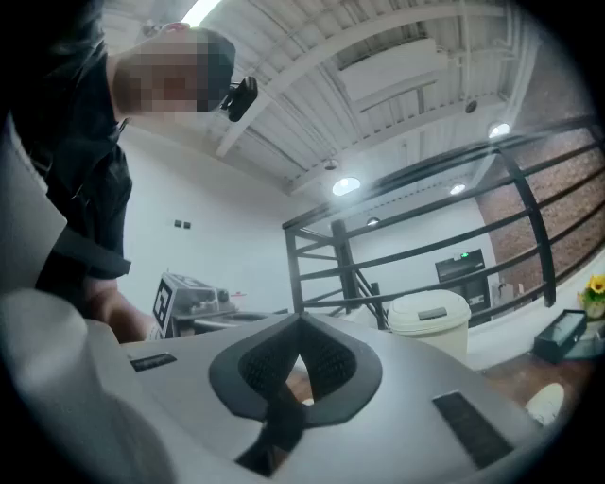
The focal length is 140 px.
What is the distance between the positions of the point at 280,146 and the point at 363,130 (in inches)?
74.07

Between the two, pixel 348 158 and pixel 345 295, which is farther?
pixel 348 158

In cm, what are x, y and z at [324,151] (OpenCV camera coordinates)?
(54.9, -214.3, 306.1)

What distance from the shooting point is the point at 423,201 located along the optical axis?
4.786 meters

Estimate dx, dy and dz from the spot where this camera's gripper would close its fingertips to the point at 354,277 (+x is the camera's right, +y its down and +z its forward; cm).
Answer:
(73.8, 44.7, 175.4)

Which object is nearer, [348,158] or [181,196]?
[181,196]

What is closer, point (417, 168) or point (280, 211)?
point (417, 168)

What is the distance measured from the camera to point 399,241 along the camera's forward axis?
4.648 metres

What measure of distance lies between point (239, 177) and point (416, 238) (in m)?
5.755

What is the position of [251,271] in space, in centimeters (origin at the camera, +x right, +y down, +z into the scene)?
(-87.5, 53.8, 239.4)

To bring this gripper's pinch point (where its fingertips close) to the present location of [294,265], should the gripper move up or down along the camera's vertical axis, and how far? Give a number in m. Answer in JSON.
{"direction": "down", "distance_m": 0.130}

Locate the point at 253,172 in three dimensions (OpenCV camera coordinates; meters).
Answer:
(-1.131, -1.622, 3.080)

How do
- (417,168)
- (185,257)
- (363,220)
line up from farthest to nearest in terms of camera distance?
(363,220)
(185,257)
(417,168)

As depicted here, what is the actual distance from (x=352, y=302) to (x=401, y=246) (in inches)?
199.01

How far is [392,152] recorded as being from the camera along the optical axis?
298.8 cm

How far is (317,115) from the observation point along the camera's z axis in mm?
2174

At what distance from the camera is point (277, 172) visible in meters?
3.597

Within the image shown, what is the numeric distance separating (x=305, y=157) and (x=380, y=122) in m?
1.903

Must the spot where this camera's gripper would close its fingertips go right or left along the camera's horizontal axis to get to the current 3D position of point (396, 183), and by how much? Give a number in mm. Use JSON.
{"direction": "right", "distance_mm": 535}

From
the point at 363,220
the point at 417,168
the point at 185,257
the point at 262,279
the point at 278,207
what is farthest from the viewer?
the point at 363,220

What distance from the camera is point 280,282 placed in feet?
9.220

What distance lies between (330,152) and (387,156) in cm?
157.1

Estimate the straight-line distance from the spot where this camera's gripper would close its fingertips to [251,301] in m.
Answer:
2.453

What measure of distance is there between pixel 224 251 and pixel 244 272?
478 millimetres

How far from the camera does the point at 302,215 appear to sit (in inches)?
43.12

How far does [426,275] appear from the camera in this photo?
367.0 cm

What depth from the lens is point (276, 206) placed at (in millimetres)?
3392
